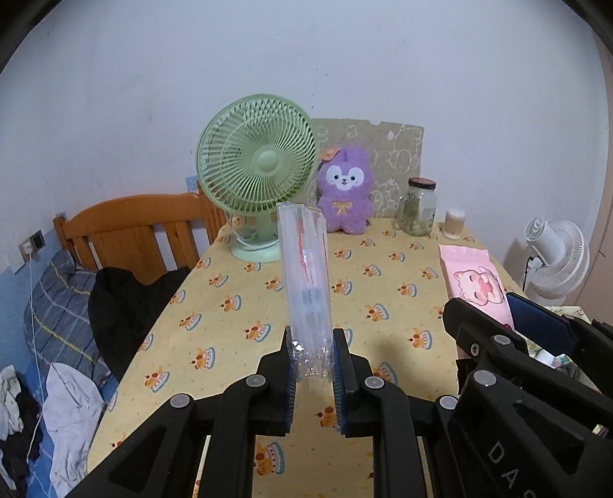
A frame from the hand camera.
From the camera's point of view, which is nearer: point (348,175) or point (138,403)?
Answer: point (138,403)
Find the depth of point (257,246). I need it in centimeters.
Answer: 51.3 centimeters
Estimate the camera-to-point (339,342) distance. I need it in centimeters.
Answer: 10.2 centimeters
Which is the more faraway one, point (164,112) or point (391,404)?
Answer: point (164,112)
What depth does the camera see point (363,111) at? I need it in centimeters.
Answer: 56.6 centimeters
